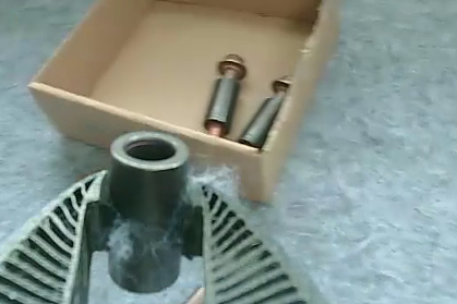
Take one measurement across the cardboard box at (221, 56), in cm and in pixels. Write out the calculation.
True span ≈ 16.3 cm
Edge pixels: (89, 11), (313, 88)
Span in the image = √((313 - 89)² + (88 - 11)²) = 237 px
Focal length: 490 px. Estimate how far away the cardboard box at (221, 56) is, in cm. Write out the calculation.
Depth = focal length × true span / span in the image = 490 × 16.3 / 237 = 33.7 cm
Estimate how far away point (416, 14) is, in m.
0.343
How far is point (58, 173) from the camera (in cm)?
32.9
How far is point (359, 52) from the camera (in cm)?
33.5
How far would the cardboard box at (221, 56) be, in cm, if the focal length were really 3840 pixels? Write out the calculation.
Depth = focal length × true span / span in the image = 3840 × 16.3 / 237 = 264.1 cm
